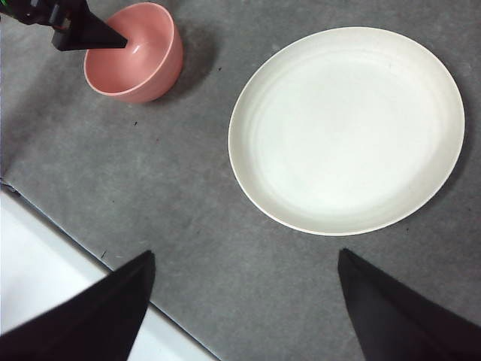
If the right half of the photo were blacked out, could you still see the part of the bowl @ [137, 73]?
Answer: yes
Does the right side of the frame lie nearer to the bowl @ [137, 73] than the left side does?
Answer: no
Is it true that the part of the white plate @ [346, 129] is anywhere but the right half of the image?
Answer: no
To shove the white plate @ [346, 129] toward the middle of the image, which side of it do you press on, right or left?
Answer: right
